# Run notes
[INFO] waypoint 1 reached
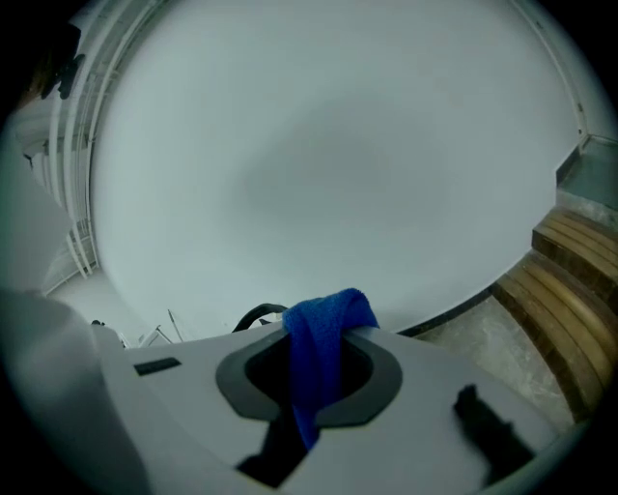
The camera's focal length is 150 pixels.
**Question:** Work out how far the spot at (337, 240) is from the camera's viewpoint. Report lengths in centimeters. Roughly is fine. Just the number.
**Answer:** 41

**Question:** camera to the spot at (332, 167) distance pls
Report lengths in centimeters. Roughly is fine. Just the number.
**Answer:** 34

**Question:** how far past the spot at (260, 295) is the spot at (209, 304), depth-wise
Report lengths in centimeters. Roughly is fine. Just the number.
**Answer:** 11

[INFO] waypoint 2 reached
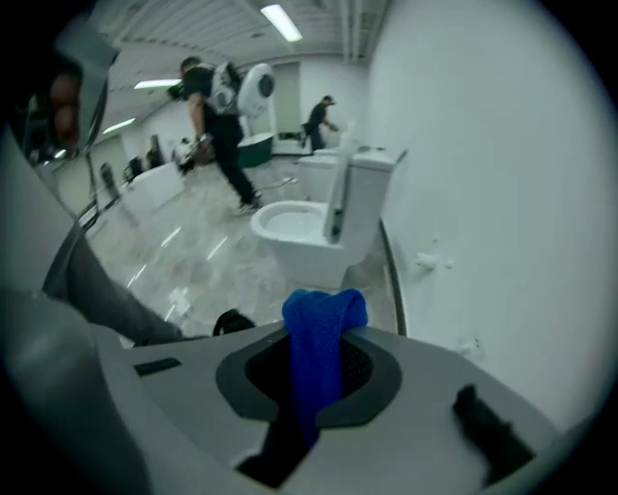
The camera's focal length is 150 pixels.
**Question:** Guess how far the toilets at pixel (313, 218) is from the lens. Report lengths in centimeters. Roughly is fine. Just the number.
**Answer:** 83

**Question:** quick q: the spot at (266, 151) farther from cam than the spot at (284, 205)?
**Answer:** yes

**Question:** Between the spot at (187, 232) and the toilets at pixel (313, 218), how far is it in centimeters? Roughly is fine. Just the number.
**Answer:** 133

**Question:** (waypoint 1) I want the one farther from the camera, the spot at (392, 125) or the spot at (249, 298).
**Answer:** spot at (249, 298)

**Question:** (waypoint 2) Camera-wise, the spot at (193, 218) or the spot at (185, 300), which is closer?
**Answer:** spot at (185, 300)

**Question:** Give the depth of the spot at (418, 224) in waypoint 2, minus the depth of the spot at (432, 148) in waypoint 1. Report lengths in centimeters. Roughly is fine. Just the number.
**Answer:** 38

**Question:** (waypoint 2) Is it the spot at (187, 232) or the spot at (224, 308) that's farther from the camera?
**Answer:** spot at (187, 232)

